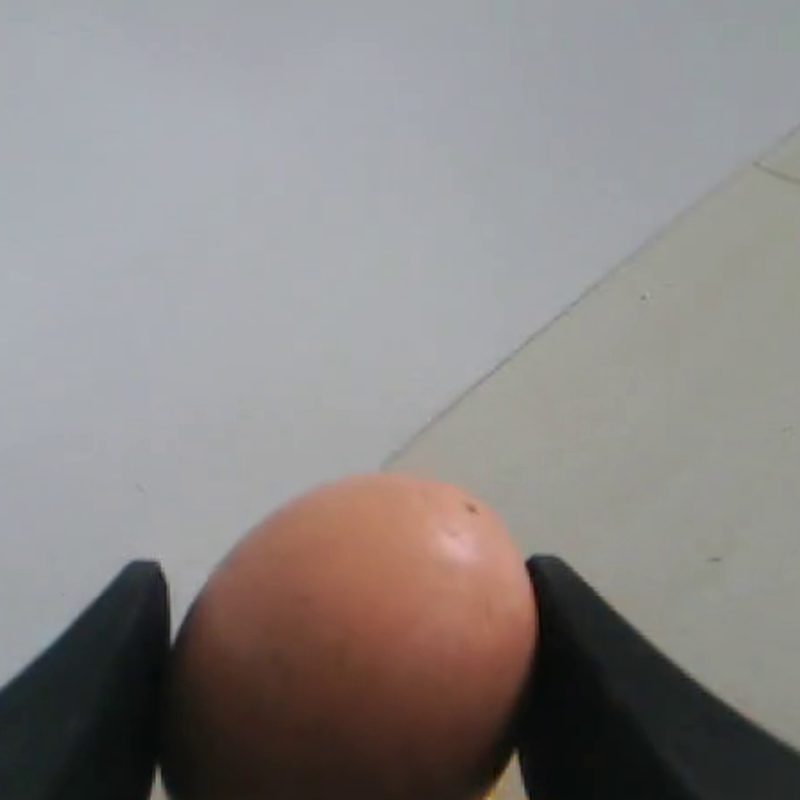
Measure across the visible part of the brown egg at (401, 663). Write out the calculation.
Real size ≈ 4.1 cm
Endpoints: (169, 663), (530, 663)
Size in the image = 530 − 169 = 361 px
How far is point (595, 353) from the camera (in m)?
0.476
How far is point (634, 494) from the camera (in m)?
0.416
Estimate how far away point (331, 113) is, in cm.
38.2
